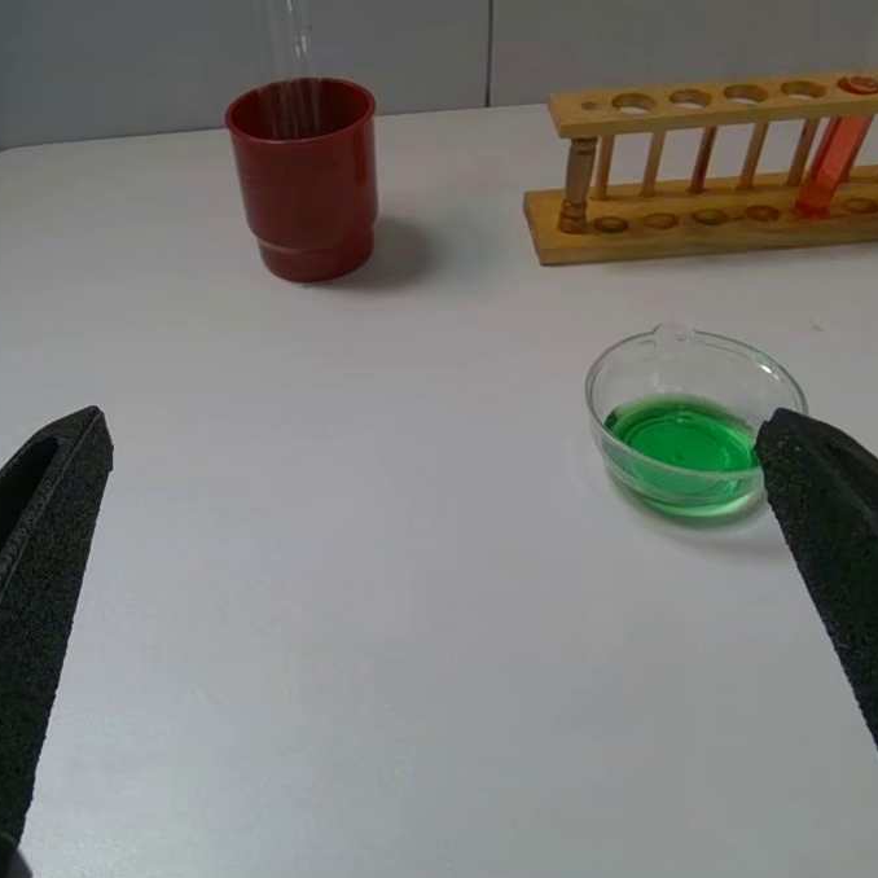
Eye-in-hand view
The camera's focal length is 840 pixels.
Question: Is there more horizontal room between the dark-red opaque cup and the right edge of the photo than between it and the left edge?
Answer: Yes.

Question: With x growing to the right, is centre_x minus the dark-red opaque cup's x less than zero?
Answer: No.

